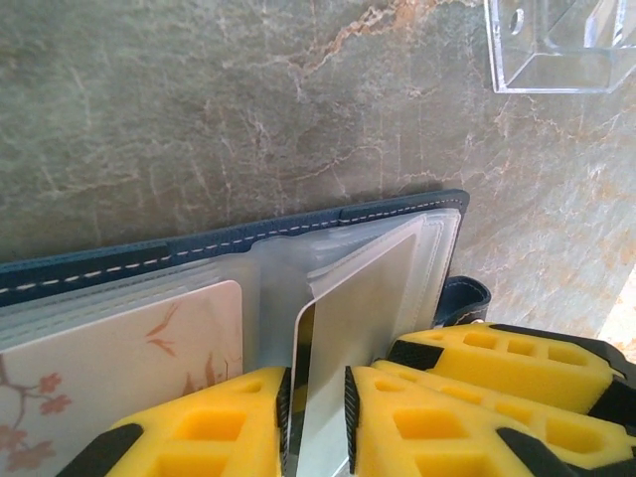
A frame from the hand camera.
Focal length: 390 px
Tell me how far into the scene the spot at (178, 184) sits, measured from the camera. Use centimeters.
About 7.2 cm from the camera.
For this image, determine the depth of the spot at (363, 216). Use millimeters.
I'd estimate 105 mm.
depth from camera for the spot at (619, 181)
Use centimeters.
Around 28.3 cm.
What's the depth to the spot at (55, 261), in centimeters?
Approximately 6.2 cm.
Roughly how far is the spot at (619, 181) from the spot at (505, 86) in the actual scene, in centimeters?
Close to 22.1 cm.
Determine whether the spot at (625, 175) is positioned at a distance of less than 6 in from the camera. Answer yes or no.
no
